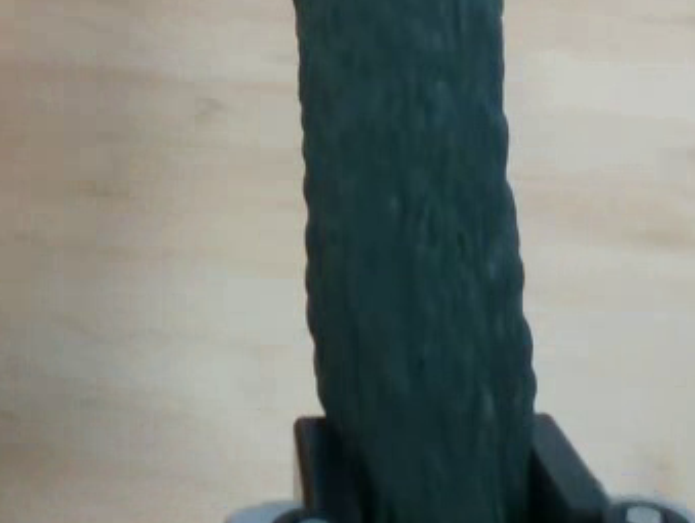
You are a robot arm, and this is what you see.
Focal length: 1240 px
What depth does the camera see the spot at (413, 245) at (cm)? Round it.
17 centimetres

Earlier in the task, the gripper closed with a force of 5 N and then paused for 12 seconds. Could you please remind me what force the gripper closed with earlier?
The gripper closed with a force of 5 N.

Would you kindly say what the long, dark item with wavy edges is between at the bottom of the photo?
It is between the black jaws of the gripper.

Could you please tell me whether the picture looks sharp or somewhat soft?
The picture looks somewhat soft and slightly blurry.

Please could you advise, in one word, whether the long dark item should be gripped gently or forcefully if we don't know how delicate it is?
Gently

